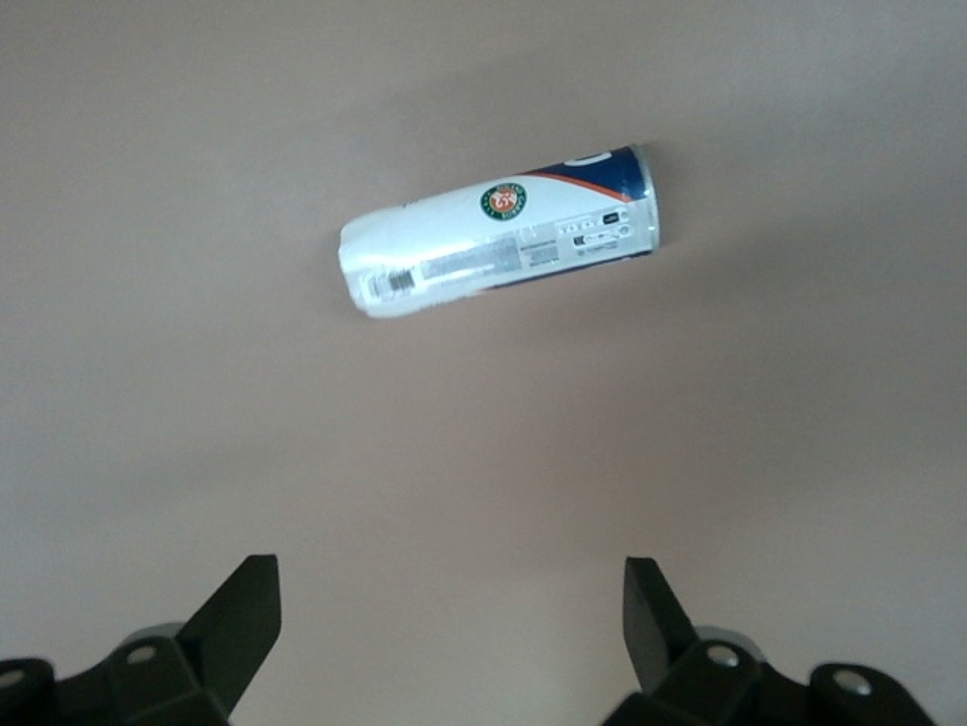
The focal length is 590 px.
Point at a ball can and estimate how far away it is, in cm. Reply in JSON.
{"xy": [499, 250], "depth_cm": 38.1}
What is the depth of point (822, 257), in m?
0.443
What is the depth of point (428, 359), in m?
0.481
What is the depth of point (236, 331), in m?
0.481
